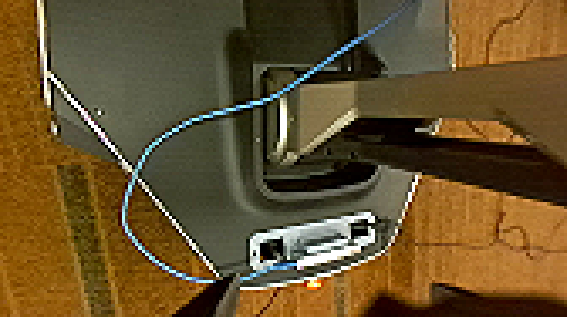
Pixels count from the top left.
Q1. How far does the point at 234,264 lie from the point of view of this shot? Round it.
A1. About 40 cm.

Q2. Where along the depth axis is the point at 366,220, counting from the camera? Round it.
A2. About 50 cm.

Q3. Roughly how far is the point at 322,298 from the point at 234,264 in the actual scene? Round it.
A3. About 59 cm.

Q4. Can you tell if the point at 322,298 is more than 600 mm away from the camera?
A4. Yes.

